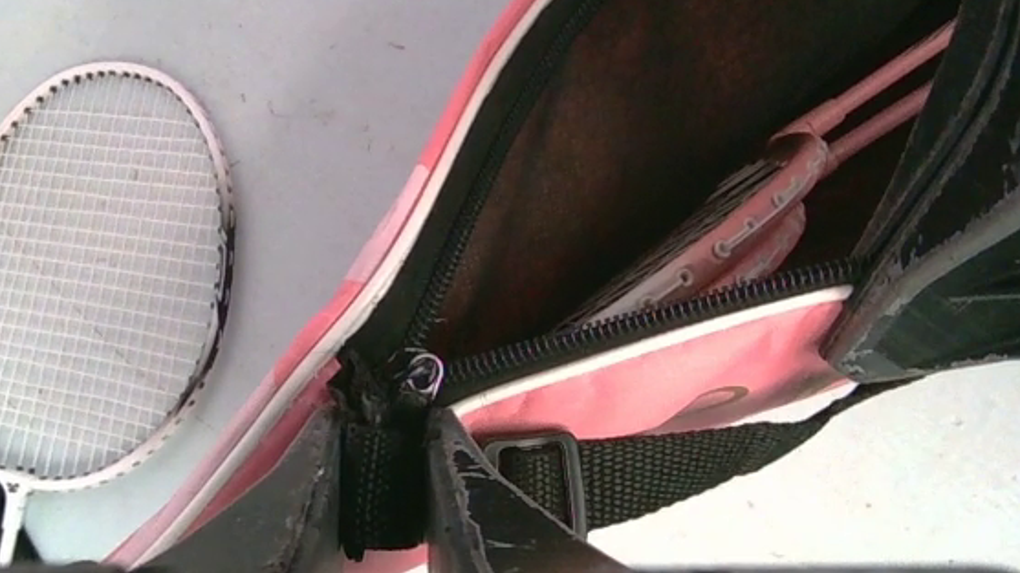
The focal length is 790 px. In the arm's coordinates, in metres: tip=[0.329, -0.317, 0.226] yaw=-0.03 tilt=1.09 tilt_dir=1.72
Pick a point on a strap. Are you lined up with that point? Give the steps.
Strap: at (636, 475)
Where the gripper would land if lowered vertically: (387, 424)
Gap right in the picture ≈ 0.043 m
Gap up in the picture ≈ -0.010 m
Picture right, in the arm's axes = (cos(yaw), sin(yaw)) = (cos(-0.03), sin(-0.03)) = (1.000, -0.030)
Picture up, in the arm's axes = (-sin(yaw), cos(yaw)) = (0.030, 1.000)
Move = gap right * picture right + gap up * picture up = 0.043 * (1.000, -0.030) + (-0.010) * (0.030, 1.000) = (0.043, -0.011) m
New position = tip + move = (0.329, -0.317) + (0.043, -0.011) = (0.372, -0.328) m
Distance to move = sqrt(0.043^2 + (-0.011)^2) = 0.044 m
Lined up (within 0.02 m)? 0.044 >= 0.02, so no
